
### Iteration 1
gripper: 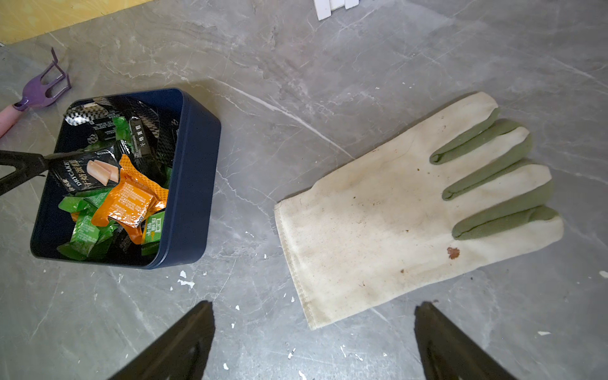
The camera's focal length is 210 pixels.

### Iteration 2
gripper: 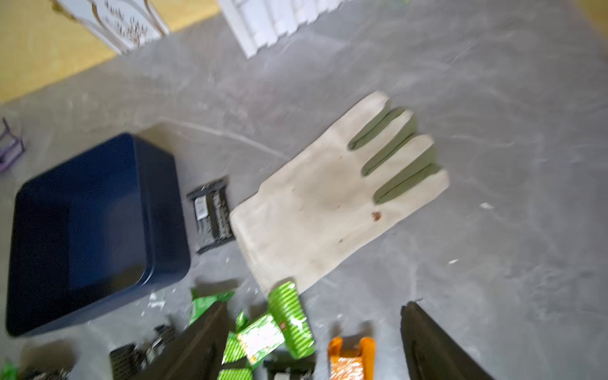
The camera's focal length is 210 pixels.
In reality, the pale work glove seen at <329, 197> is 0.13 m wide.
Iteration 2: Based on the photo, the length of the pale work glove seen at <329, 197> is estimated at 0.25 m.
